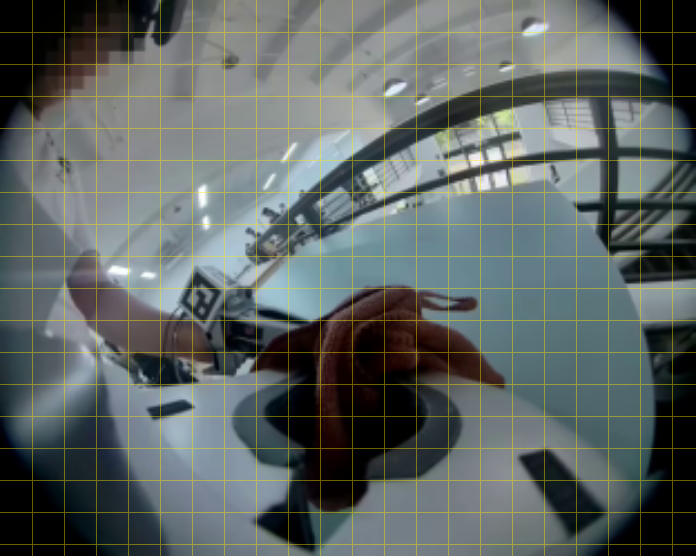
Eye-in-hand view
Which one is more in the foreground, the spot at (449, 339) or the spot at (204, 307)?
The spot at (449, 339)
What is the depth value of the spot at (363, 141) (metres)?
4.17 m
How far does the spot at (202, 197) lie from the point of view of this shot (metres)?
2.80 m
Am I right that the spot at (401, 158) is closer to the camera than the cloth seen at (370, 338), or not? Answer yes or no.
No
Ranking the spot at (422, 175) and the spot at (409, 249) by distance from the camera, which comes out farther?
The spot at (422, 175)
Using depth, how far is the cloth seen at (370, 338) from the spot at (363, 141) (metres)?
5.92 m
